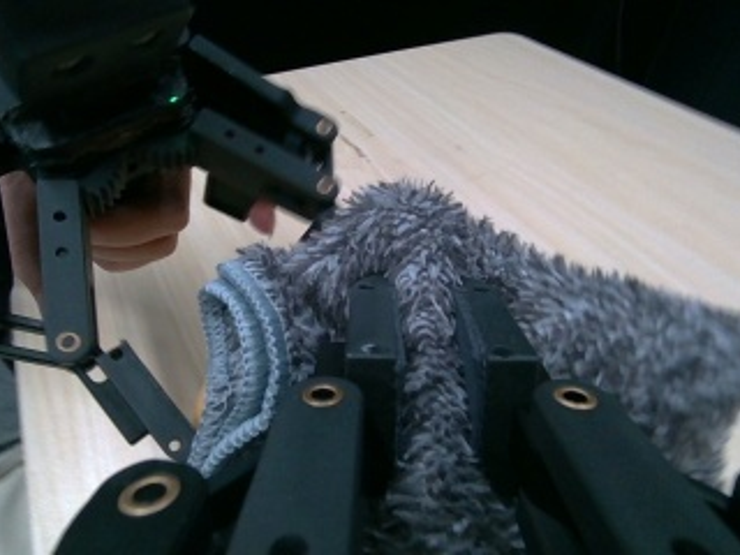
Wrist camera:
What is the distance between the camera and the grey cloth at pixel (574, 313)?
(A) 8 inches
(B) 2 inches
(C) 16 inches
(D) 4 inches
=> D
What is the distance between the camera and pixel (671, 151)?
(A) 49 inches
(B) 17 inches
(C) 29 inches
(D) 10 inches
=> B
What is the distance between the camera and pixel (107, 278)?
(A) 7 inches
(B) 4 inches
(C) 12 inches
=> C
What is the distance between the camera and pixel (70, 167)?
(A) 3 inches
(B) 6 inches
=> B
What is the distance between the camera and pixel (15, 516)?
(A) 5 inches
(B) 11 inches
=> B
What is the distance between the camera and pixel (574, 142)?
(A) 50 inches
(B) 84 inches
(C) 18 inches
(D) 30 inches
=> C
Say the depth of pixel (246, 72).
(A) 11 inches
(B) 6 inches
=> B
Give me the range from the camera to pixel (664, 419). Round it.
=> 4 inches.
